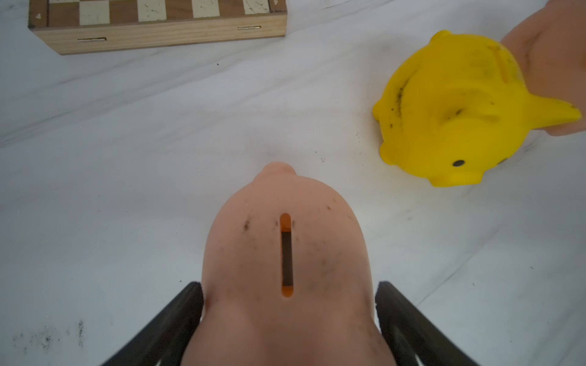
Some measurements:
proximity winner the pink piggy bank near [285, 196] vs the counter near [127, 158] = the pink piggy bank
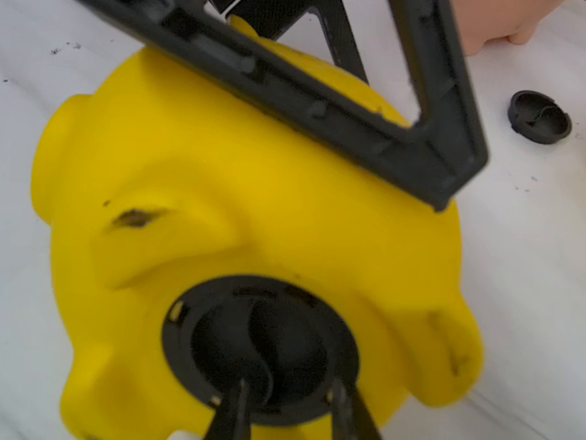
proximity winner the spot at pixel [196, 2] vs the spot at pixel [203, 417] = the spot at pixel [196, 2]
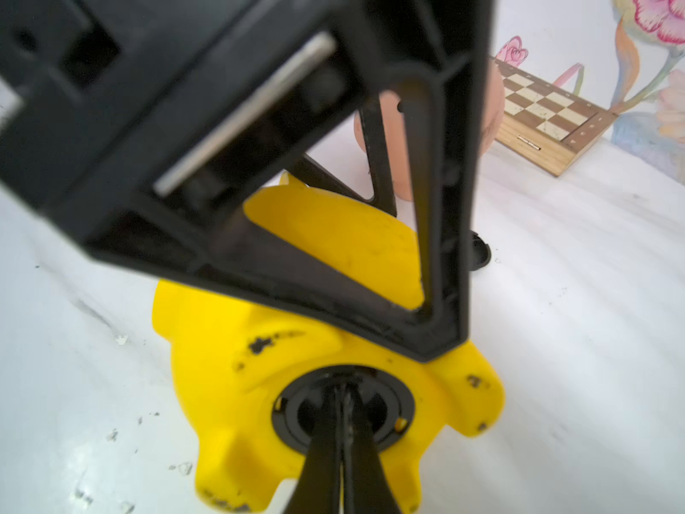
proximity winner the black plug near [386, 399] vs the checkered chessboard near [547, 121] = the black plug
